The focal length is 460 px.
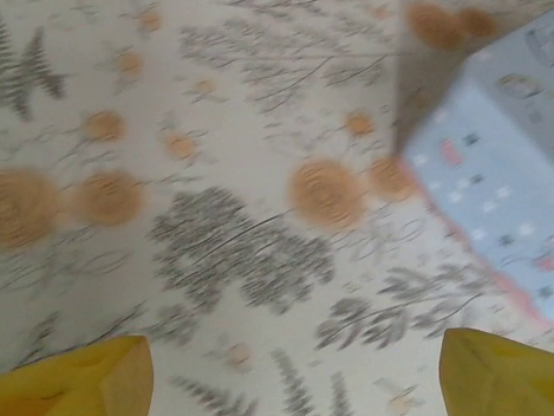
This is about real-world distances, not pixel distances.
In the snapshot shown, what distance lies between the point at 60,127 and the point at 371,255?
6.45 inches

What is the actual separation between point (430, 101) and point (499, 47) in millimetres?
82

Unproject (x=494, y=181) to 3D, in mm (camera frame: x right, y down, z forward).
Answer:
(100, -12, 209)

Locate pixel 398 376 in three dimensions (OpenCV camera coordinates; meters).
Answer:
(0.054, 0.075, 0.207)

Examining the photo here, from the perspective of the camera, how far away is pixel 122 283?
7.74 inches

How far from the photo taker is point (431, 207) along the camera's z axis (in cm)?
25.2

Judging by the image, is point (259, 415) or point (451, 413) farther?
point (259, 415)

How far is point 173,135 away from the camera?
0.233 metres

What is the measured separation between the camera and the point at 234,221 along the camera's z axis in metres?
0.221

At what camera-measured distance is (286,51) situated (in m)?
0.277

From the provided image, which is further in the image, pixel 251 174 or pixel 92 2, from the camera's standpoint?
pixel 92 2

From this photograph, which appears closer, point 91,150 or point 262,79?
point 91,150

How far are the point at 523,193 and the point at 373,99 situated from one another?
0.110m

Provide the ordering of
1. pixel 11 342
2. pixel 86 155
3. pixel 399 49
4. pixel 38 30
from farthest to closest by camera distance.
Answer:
pixel 399 49 > pixel 38 30 > pixel 86 155 > pixel 11 342

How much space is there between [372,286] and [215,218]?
0.082 metres

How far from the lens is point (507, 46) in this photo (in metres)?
0.208

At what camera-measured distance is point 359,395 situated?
199 mm

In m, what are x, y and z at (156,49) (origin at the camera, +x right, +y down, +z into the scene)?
(-0.067, -0.089, 0.255)

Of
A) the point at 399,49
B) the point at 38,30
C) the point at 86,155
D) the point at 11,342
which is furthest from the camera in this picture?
the point at 399,49

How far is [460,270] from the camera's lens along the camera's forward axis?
238mm

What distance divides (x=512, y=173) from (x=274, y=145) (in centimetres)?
11.6

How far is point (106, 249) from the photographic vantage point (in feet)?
0.659

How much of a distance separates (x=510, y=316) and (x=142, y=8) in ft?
0.869
